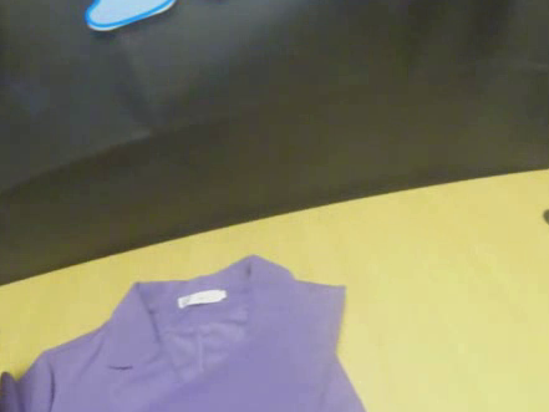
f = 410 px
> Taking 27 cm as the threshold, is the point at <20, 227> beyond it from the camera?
yes
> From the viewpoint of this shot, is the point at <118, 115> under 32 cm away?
no
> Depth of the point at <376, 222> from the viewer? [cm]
Close to 55.4 cm.
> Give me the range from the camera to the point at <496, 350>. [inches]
The point at <496, 350> sits about 12.5 in away.
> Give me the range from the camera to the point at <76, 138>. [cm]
Around 50.2 cm.
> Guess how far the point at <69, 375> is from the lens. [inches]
14.6 in from the camera.
